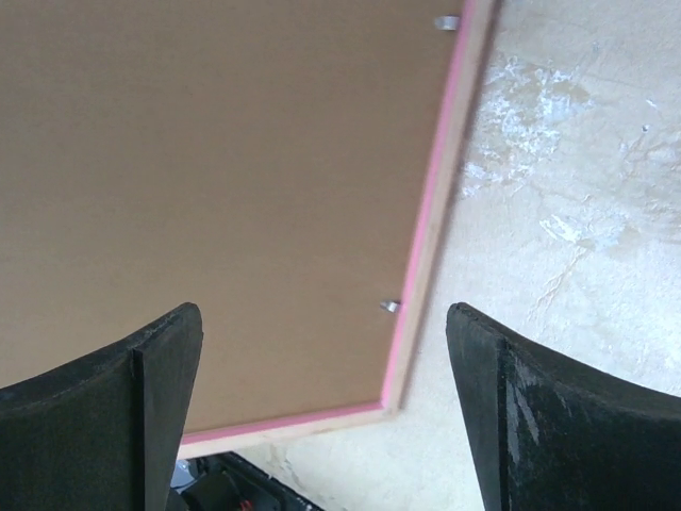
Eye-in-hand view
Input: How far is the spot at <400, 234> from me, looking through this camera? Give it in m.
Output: 0.345 m
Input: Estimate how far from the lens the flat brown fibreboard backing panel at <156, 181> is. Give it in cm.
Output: 26.1 cm
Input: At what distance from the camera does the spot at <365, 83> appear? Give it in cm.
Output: 28.8 cm
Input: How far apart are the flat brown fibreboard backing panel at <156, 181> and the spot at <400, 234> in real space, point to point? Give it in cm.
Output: 17.3 cm
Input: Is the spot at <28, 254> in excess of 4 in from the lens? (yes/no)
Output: yes
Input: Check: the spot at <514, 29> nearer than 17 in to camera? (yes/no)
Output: yes
